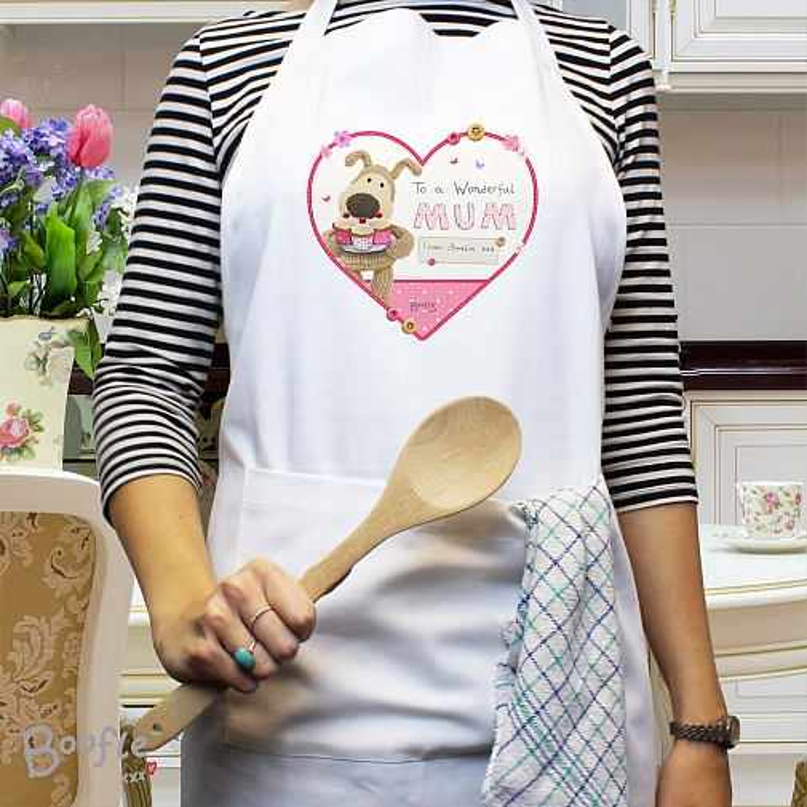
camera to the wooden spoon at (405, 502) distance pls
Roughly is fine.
approximately 1.19 metres
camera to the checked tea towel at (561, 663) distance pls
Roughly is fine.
approximately 1.24 metres
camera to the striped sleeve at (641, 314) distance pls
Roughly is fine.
approximately 1.40 metres
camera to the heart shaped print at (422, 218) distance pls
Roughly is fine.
approximately 1.32 metres
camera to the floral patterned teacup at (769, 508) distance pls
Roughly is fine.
approximately 2.20 metres
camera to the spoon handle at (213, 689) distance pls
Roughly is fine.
approximately 1.13 metres
